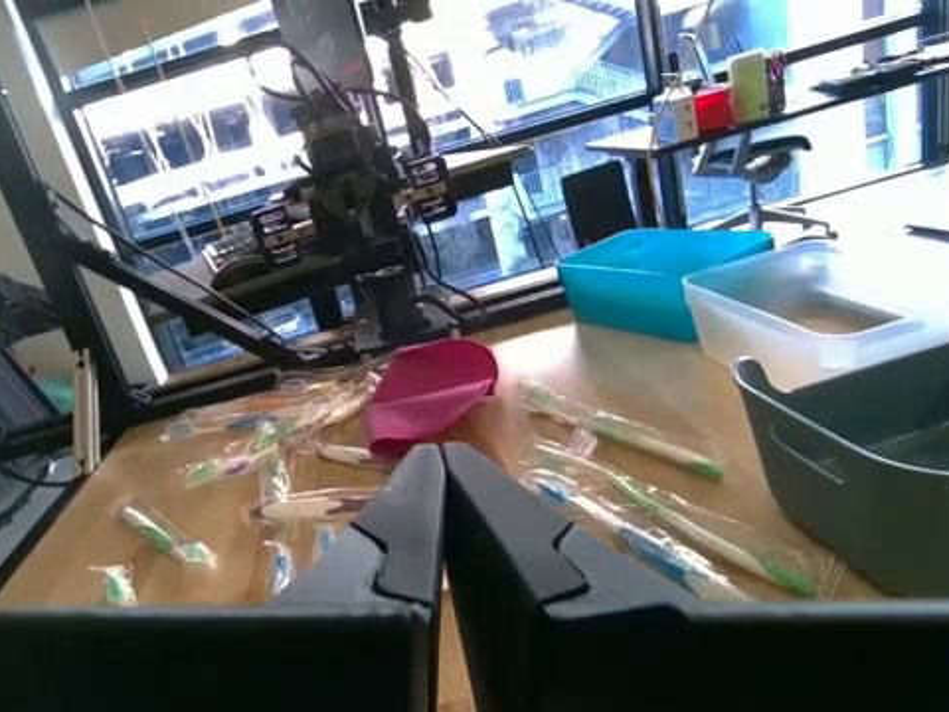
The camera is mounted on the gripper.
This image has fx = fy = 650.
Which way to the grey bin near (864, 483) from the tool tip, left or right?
right

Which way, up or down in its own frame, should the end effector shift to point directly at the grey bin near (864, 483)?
down

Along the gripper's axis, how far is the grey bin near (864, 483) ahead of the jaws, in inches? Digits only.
5.1

